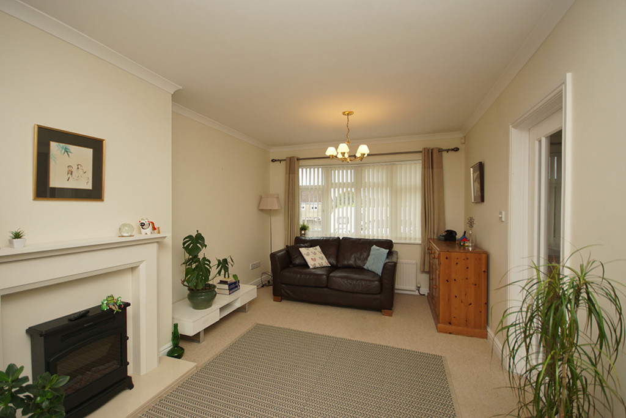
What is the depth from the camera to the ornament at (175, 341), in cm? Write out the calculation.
Edge pixels: (177, 323), (169, 357)
Real span across the line of sight ≈ 30.8 cm
Apparent span = √((177 − 169)² + (357 − 323)²) = 35 px
Focal length ≈ 260 px
Distance from the camera = focal length × real span / apparent span = 260 × 30.8 / 35 = 228.8 cm
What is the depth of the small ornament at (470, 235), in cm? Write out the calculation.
Edge pixels: (470, 216), (470, 250)
Real span across the line of sight ≈ 39.2 cm
Apparent span = 250 − 216 = 34 px
Distance from the camera = focal length × real span / apparent span = 260 × 39.2 / 34 = 299.8 cm
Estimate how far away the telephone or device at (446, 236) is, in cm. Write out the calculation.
Edge pixels: (437, 237), (456, 238)
Real span across the line of sight ≈ 26.6 cm
Apparent span = √((456 − 437)² + (238 − 237)²) = 19 px
Distance from the camera = focal length × real span / apparent span = 260 × 26.6 / 19 = 364.0 cm
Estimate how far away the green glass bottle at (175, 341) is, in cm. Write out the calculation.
Edge pixels: (177, 323), (170, 357)
Real span across the line of sight ≈ 30.6 cm
Apparent span = √((177 − 170)² + (357 − 323)²) = 35 px
Distance from the camera = focal length × real span / apparent span = 260 × 30.6 / 35 = 227.3 cm
